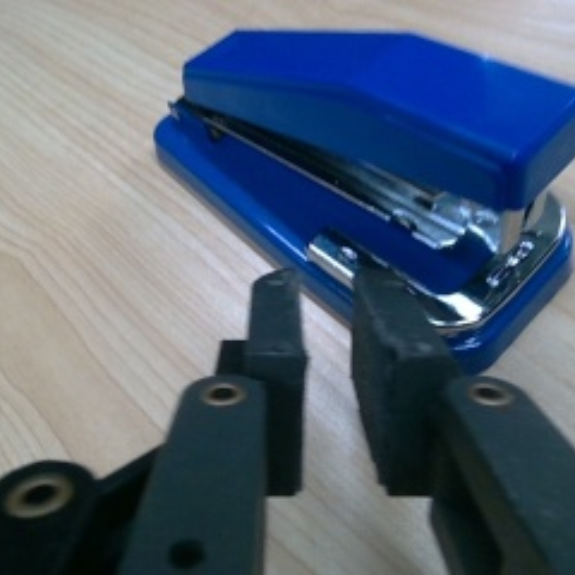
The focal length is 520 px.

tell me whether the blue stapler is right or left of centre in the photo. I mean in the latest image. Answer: right
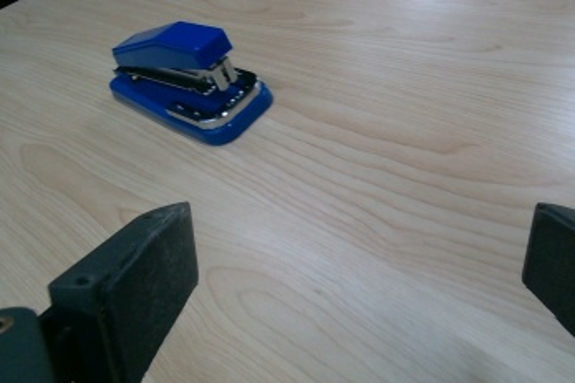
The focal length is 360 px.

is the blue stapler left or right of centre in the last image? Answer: left
